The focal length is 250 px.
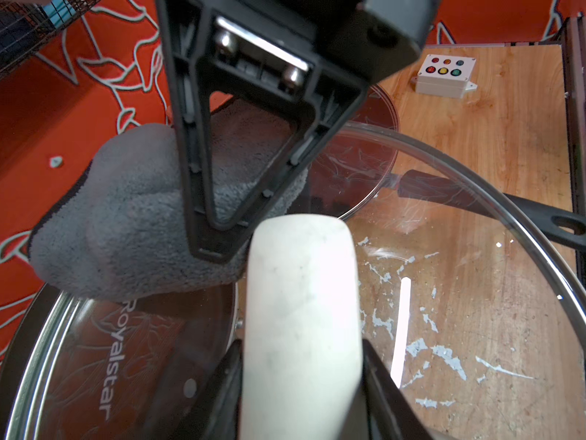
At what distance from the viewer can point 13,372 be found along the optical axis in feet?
0.501

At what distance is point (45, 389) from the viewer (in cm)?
15.4

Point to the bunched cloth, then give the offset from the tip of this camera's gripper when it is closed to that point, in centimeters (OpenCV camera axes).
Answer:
(128, 228), offset (-6.2, -4.5, -0.6)

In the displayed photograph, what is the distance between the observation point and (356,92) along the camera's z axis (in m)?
0.073

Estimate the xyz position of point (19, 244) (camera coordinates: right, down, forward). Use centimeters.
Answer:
(-43.5, 3.6, 40.8)

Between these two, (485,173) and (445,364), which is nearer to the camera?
(445,364)

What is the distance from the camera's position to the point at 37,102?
1.278 ft

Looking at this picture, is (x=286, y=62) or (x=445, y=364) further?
(x=445, y=364)

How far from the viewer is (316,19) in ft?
0.213

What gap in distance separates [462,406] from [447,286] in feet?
0.371

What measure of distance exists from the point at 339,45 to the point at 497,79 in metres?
0.538

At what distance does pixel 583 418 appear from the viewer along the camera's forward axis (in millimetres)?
220

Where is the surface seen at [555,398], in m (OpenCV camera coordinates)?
(0.252, 0.160, 0.230)

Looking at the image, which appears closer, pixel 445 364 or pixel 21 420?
pixel 21 420

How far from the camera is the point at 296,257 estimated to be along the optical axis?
86 millimetres

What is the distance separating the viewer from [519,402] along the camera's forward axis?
236mm

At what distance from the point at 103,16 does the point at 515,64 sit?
2.430 feet

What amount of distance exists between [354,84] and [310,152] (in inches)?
0.93
